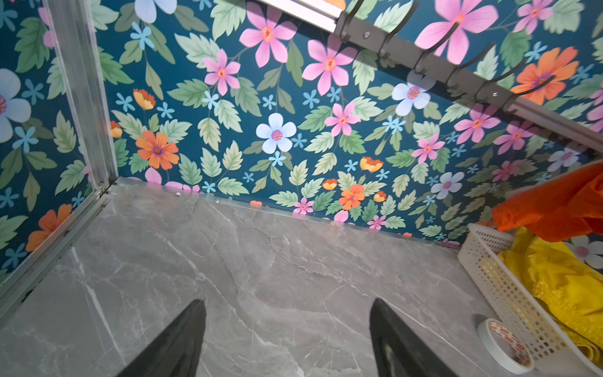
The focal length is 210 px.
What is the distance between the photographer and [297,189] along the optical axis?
56.2 centimetres

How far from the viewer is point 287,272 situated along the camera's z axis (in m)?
0.43

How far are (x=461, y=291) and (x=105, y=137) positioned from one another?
3.012 ft

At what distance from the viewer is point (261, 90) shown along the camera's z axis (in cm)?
41.8

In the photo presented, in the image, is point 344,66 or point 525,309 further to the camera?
point 525,309

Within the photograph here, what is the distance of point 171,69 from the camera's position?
0.39 m

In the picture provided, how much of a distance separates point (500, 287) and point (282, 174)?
601mm

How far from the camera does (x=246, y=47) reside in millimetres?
374

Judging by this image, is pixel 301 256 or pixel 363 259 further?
pixel 363 259

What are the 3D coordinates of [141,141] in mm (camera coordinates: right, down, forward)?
(-320, -100, 458)

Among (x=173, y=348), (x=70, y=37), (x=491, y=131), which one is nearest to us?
(x=173, y=348)

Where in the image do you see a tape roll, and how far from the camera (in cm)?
(502, 346), 46.7 cm

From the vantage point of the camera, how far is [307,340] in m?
0.35

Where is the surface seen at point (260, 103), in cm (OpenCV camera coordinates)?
(-5.9, -16.8, 43.1)

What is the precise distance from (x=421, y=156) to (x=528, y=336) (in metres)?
0.42

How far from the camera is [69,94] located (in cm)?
36.7

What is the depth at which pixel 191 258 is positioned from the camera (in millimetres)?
389

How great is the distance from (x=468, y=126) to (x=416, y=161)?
0.412 feet
